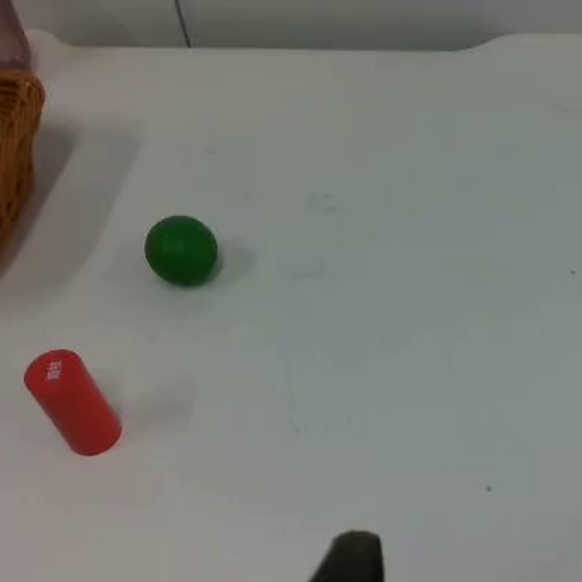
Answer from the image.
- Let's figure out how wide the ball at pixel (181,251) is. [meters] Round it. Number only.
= 0.04
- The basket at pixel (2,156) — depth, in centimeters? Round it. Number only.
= 56
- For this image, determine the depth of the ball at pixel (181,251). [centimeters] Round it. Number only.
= 54
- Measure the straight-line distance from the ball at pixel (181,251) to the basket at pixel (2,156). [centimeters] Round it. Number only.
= 14
